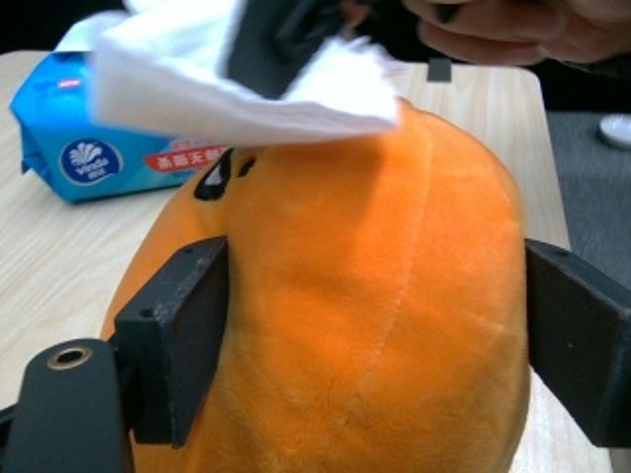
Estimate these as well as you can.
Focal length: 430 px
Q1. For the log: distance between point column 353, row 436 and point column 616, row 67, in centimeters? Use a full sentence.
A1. Point column 353, row 436 and point column 616, row 67 sit about 19.0 centimeters from each other.

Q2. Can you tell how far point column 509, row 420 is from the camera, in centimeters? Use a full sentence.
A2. The distance between the lens and point column 509, row 420 is 7.6 centimeters.

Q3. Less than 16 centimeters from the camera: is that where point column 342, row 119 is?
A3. yes

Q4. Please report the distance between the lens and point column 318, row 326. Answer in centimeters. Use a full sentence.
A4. Point column 318, row 326 appears at a camera distance of 7.4 centimeters.

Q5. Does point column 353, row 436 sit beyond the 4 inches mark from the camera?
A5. no

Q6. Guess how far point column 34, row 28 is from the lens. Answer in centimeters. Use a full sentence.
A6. Point column 34, row 28 appears at a camera distance of 116.2 centimeters.

